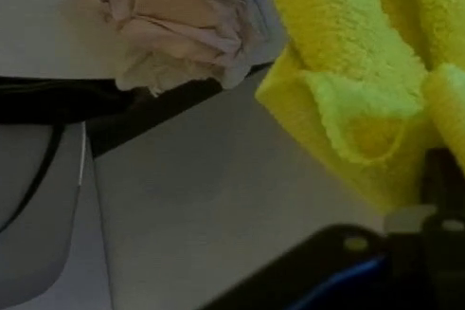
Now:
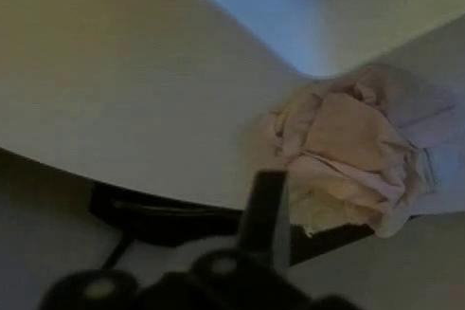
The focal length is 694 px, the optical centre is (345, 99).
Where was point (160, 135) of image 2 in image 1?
out of view
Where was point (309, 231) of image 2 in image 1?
[155, 91]
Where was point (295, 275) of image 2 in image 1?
[162, 134]
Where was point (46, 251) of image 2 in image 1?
out of view
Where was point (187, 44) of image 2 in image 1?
out of view
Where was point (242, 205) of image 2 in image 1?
[83, 74]
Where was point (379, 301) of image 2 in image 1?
[246, 148]
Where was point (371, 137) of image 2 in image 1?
out of view
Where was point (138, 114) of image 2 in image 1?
out of view
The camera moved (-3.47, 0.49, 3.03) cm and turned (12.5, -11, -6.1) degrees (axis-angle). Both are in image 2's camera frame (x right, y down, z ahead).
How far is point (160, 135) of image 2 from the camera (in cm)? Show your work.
Match in image 1: out of view, so can't triangulate
Depth: about 81.7 cm
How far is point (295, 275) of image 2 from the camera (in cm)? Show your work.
Match in image 1: (162, 134)
Lens distortion: small
Without the rotation = (162, 134) rotated by (-12.5, 11, 6.1) degrees = (285, 274)
Shift in x = 285 - 295 = -10 px
Pixels from centre = 285 - 345 = -60 px
Depth = (focal length * move right - pixels from centre * move ahead) / shift = (694 * (-3.47) - (-60) * 3.03) / (-10) = (-2408.18 - (-181.8)) / (-10) = -2226.38 / (-10) = 222.6 cm
